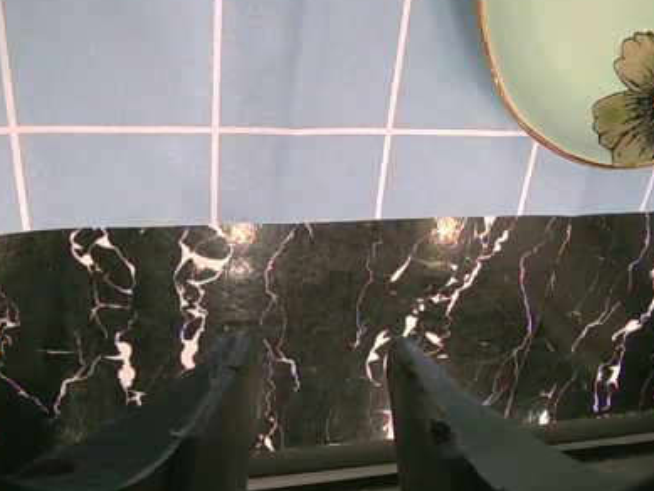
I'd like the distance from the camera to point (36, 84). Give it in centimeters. Measured from the camera, point (36, 84) is 26.5 cm away.
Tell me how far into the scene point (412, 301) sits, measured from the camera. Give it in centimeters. Point (412, 301) is at a depth of 37.0 cm.
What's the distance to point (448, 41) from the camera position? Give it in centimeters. The estimated depth of point (448, 41) from the camera is 30.2 cm.
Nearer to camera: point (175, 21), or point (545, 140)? Of point (545, 140) and point (175, 21), the one nearer the lens is point (175, 21).
